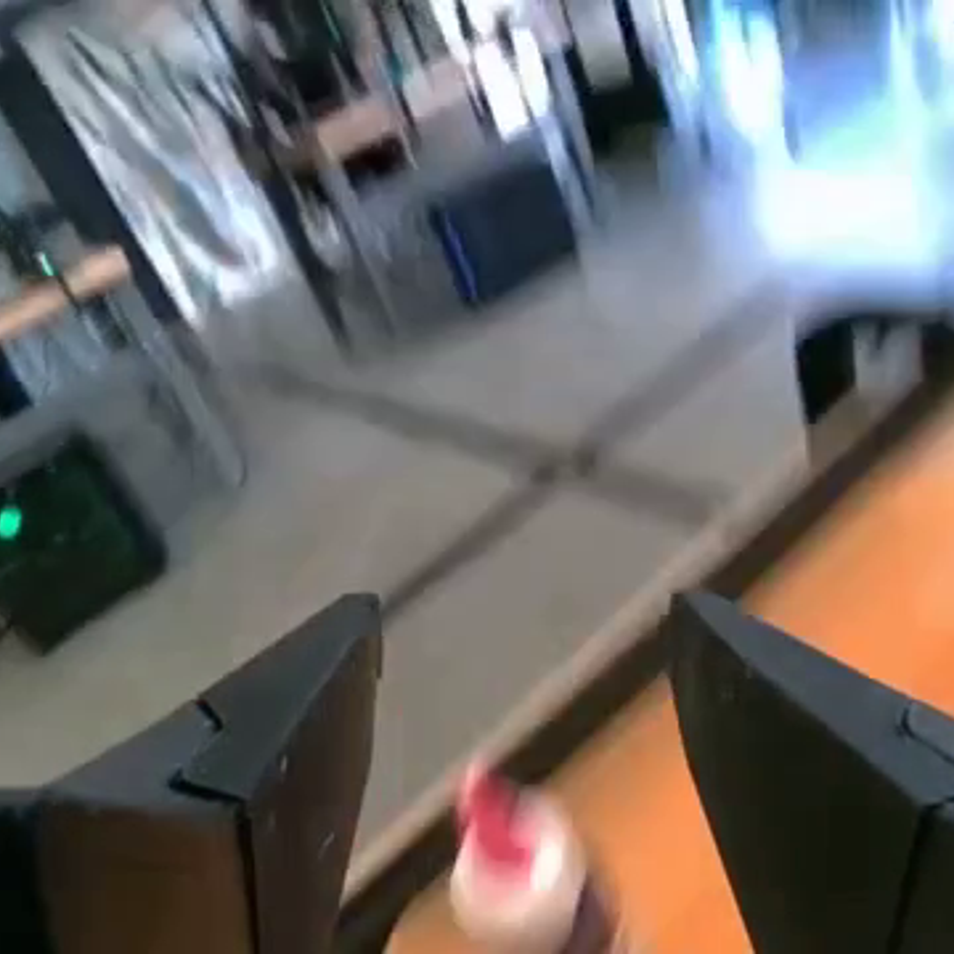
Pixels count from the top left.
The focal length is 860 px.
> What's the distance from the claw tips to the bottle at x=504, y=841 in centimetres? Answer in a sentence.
It measures 10.4 centimetres.
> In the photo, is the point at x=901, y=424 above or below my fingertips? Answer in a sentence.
In the photo, the point at x=901, y=424 is above the fingertips.
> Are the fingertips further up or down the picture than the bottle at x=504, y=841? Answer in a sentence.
In the picture, the fingertips appear further up.
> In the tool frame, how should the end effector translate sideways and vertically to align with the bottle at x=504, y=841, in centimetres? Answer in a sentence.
It's 0.2 centimetres right and 8.7 centimetres down.
